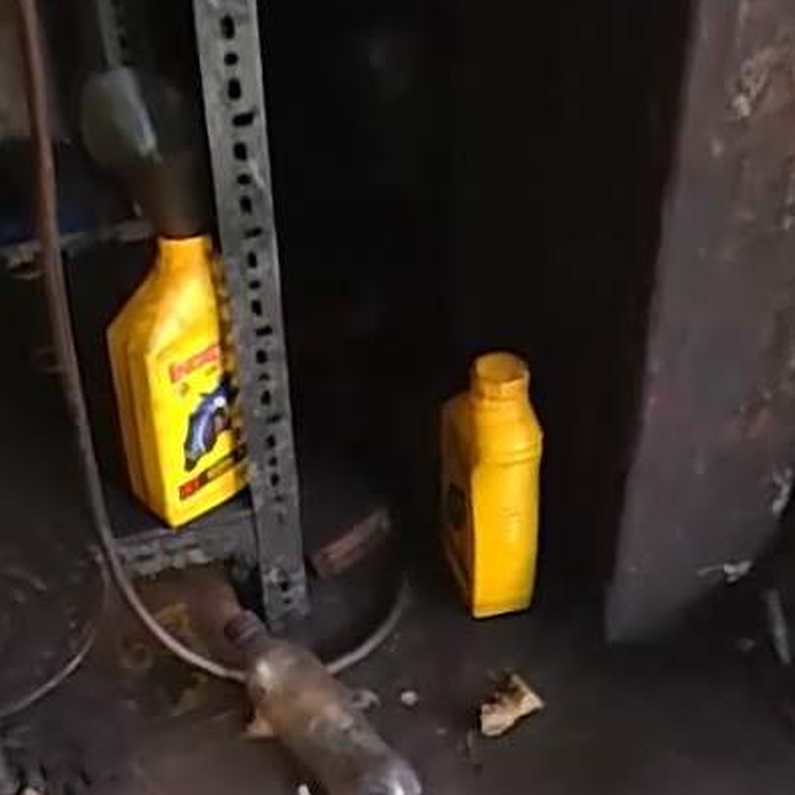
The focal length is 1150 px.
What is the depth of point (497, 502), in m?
0.908
